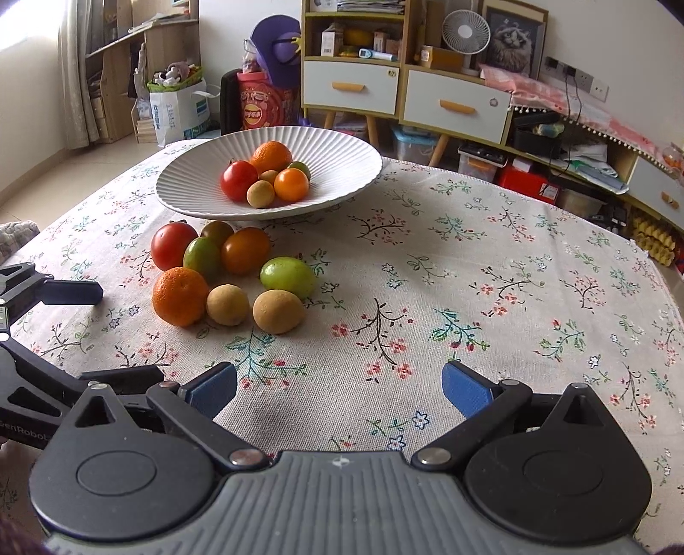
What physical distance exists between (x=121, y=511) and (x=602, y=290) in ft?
1.087

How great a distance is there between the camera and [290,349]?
0.171 m

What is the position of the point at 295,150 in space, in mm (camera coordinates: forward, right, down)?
(319, -47, -150)

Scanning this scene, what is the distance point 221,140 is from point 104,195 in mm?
175

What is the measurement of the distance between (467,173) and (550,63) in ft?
2.046

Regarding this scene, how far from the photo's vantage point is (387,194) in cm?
29.5

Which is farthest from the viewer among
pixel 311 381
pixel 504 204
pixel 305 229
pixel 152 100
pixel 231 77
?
pixel 152 100

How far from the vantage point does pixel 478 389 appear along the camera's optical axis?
99 millimetres

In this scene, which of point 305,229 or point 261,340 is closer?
point 261,340

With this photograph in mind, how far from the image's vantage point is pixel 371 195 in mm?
290

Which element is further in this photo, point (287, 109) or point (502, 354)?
point (287, 109)

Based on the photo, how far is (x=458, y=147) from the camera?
3.362 feet

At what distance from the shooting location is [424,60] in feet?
2.679

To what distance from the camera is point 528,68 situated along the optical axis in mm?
835

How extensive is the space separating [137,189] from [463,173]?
1063 millimetres

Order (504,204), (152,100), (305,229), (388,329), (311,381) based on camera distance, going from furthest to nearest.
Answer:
(152,100) → (504,204) → (305,229) → (388,329) → (311,381)

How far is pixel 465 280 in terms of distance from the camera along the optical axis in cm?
21.8

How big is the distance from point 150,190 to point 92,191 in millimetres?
1165

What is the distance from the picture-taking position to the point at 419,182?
1.053ft

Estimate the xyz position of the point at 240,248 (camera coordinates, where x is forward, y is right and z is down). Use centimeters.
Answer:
(20.1, -6.5, -2.7)

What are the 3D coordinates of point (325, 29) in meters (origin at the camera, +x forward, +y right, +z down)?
(0.890, -0.053, -0.975)

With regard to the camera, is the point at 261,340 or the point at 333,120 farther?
the point at 333,120

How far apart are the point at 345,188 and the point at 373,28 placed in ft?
3.727
